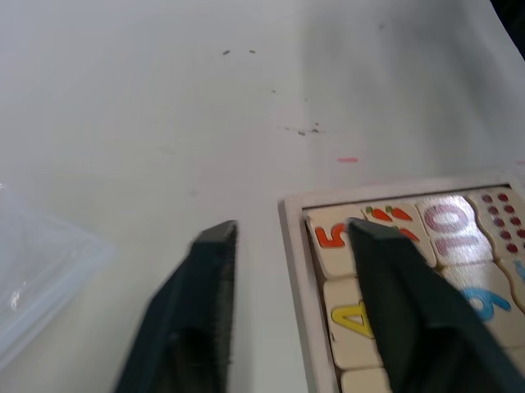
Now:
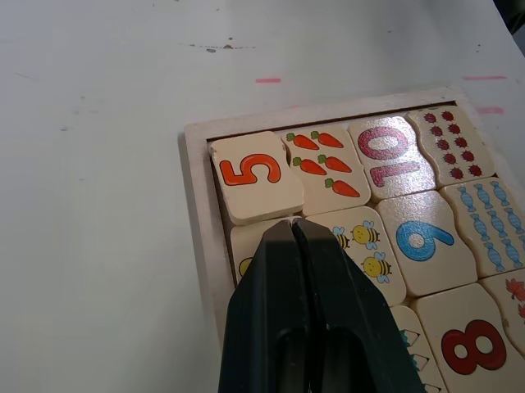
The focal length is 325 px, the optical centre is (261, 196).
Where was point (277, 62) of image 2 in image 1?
[355, 145]
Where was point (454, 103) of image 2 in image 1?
[509, 186]
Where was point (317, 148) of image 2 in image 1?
[391, 220]
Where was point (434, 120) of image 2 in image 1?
[490, 201]
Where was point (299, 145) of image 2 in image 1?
[376, 217]
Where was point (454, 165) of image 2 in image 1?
[509, 241]
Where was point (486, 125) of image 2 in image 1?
out of view
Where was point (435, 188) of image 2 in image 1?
[492, 260]
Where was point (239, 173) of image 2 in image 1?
[331, 238]
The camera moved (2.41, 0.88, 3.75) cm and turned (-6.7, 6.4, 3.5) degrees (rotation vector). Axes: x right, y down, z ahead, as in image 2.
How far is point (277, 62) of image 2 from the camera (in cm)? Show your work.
Match in image 1: (355, 145)
Lens distortion: small
Without the rotation = (355, 145) rotated by (6.7, -6.4, -3.5) degrees = (314, 102)
Shift in y = 102 − 62 = 40 px
Pixels from centre = 102 − 196 = -94 px
Depth = (focal length × move down − pixels from centre × move ahead) / shift = (325 × 0.88 − (-94) × 3.75) / 40 = (286 − (-352.5)) / 40 = 638.5 / 40 = 16.0 cm
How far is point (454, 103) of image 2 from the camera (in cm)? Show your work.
Match in image 1: (509, 186)
Lens distortion: small
Without the rotation = (509, 186) rotated by (6.7, -6.4, -3.5) degrees = (456, 137)
Shift in y = 137 − 103 = 34 px
Pixels from centre = 137 − 196 = -59 px
Depth = (focal length × move down − pixels from centre × move ahead) / shift = (325 × 0.88 − (-59) × 3.75) / 34 = (286 − (-221.25)) / 34 = 507.25 / 34 = 14.9 cm
